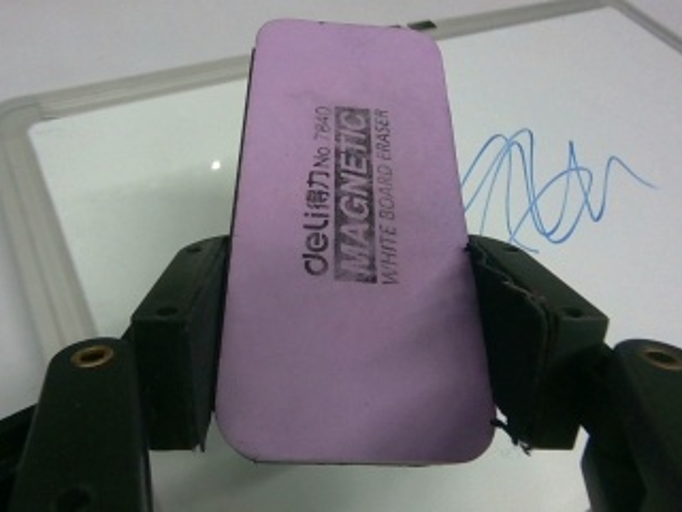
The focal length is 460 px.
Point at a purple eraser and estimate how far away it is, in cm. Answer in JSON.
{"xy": [354, 387], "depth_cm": 8.0}
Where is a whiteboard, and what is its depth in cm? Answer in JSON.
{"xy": [606, 133], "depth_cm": 26.5}
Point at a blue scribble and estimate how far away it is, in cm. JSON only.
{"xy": [548, 205], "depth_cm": 22.5}
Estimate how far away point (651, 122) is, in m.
0.279
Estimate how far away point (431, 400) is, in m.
0.081
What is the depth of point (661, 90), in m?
0.302
